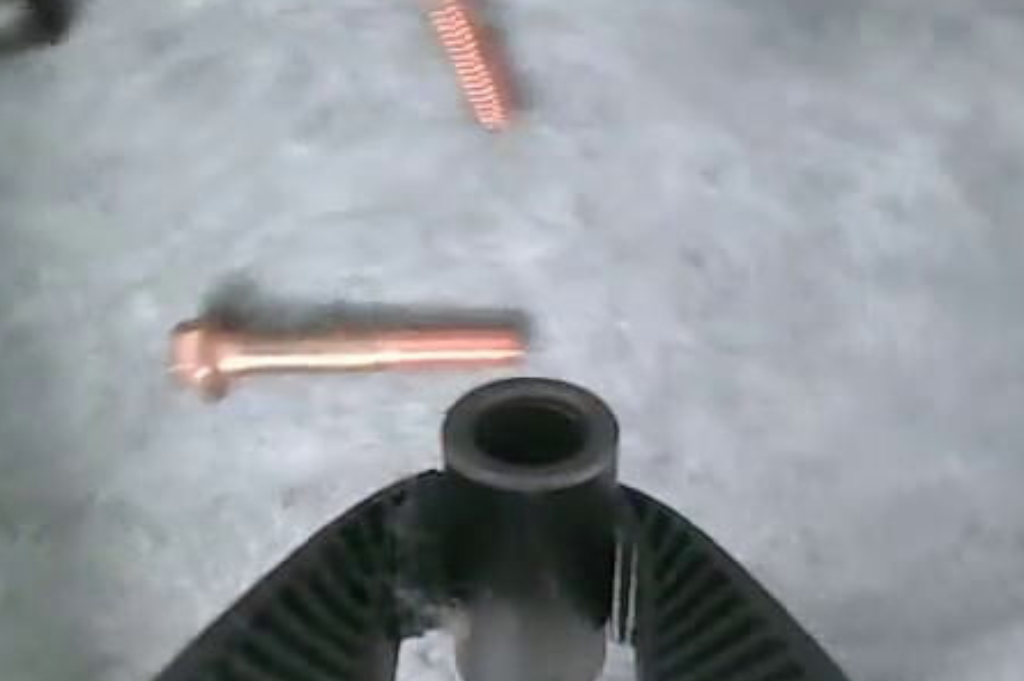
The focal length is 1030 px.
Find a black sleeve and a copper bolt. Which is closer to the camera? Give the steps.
Black sleeve: at (525, 445), depth ~ 11.0 cm
Copper bolt: at (348, 348), depth ~ 22.7 cm
Compare the depths: 11.0 < 22.7
Answer: black sleeve
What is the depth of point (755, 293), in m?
0.23
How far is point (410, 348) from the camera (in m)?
0.23
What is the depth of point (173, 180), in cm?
22.5
